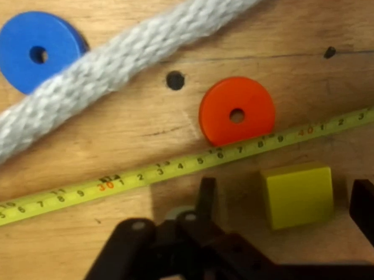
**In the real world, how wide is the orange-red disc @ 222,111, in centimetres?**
3.6 centimeters

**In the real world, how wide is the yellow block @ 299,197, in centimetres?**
3.3 centimeters

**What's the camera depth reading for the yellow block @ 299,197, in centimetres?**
14.8 centimeters

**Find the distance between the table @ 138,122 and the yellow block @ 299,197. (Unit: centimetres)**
8.7 centimeters

